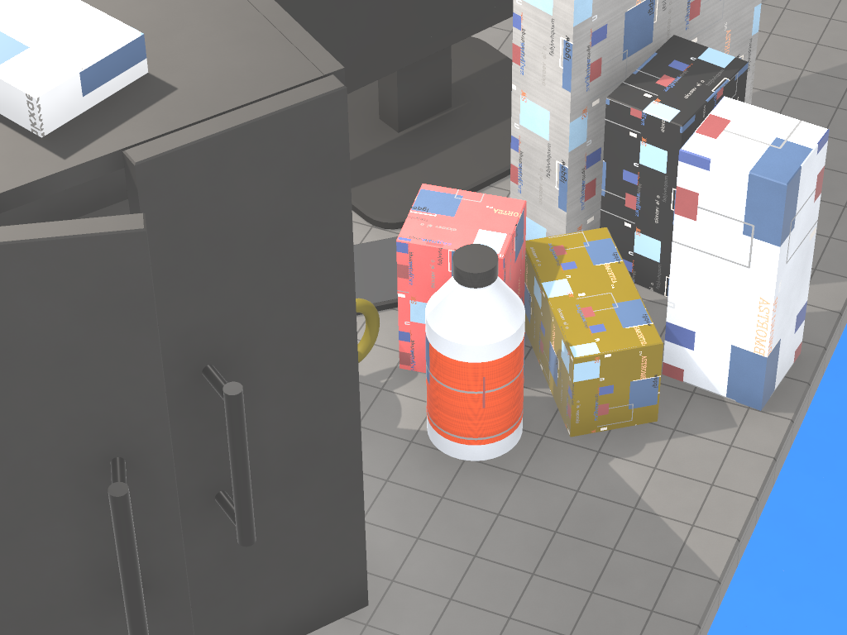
1. Q: distance between pixel (734,579) and pixel (293,534) (metres)?
1.16 m.
2. Q: distance between the bottle @ (475,360) and pixel (719,258) (metres)?
0.18 m.
3. Q: distance between the box @ (743,250) and pixel (806,419) (metres)?
1.16 m.
4. Q: distance between pixel (839,459) and pixel (449,379) (metres)?
1.17 m.
5. How far from the camera would you say the box @ (743,250) is (metres)?
1.54 m.
